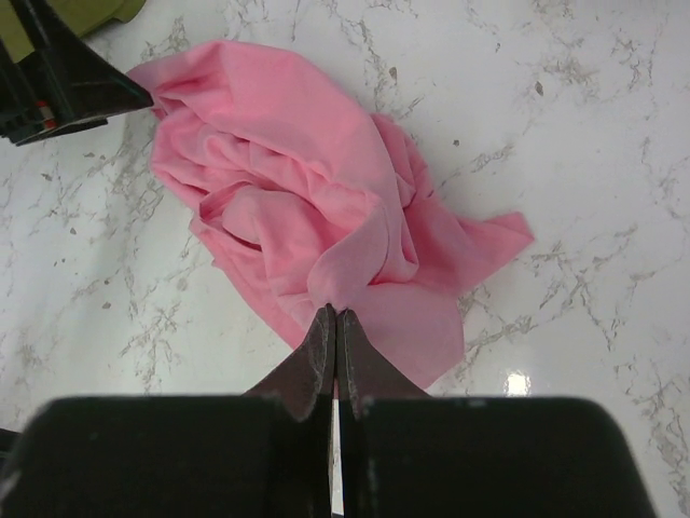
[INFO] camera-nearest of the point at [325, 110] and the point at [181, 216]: The point at [325, 110].
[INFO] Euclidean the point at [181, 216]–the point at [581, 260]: 37 cm.
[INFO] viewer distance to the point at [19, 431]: 43 cm.
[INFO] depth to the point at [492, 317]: 32 cm.
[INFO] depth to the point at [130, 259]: 44 cm.
